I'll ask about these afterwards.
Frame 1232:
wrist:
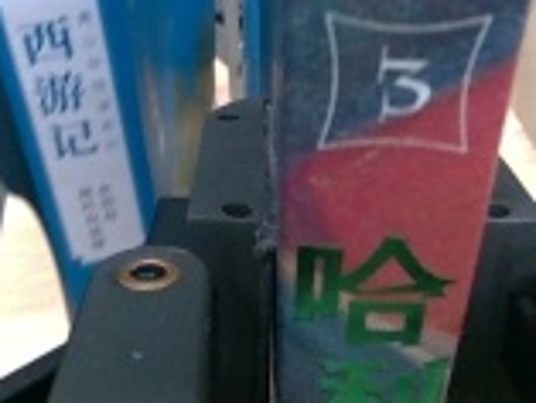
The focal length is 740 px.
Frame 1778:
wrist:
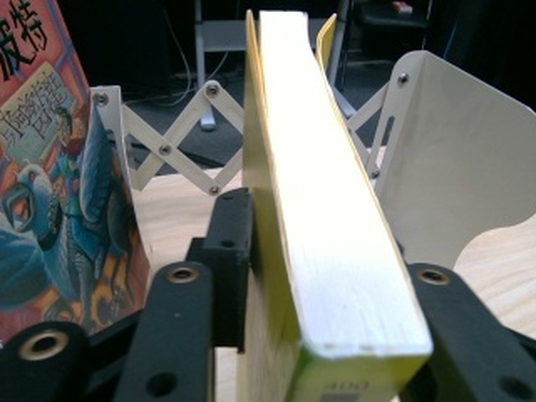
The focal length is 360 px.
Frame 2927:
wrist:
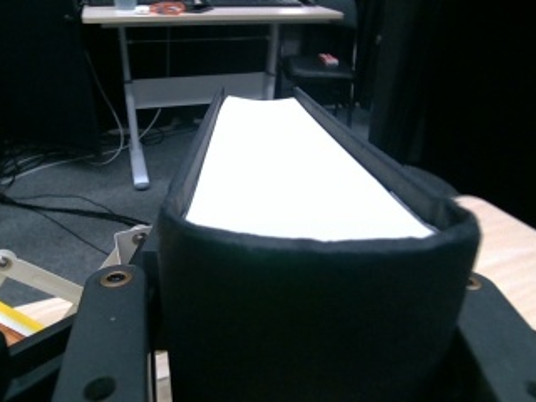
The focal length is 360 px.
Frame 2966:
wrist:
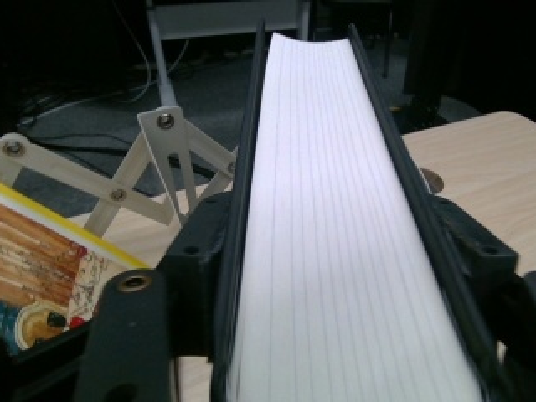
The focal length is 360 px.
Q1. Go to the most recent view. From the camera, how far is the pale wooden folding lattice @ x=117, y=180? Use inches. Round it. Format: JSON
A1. {"value_in": 9}

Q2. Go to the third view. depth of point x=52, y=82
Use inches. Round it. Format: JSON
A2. {"value_in": 58}

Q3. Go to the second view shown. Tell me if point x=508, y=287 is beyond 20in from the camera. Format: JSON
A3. {"value": false}

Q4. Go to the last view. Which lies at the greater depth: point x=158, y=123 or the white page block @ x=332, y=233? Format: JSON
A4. {"value": "point x=158, y=123"}

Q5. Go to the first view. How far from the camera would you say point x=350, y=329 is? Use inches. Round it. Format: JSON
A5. {"value_in": 3}

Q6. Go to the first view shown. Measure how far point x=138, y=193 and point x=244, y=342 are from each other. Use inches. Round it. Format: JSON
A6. {"value_in": 4}

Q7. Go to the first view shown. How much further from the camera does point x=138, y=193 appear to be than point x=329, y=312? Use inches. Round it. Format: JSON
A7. {"value_in": 4}

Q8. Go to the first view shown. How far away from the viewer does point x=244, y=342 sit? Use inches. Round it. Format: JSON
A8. {"value_in": 3}

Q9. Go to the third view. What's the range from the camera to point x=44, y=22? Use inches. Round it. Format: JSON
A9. {"value_in": 53}

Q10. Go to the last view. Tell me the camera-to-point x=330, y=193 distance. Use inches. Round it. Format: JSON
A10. {"value_in": 4}

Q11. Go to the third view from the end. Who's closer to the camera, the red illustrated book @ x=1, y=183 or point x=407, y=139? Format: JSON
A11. {"value": "red illustrated book @ x=1, y=183"}

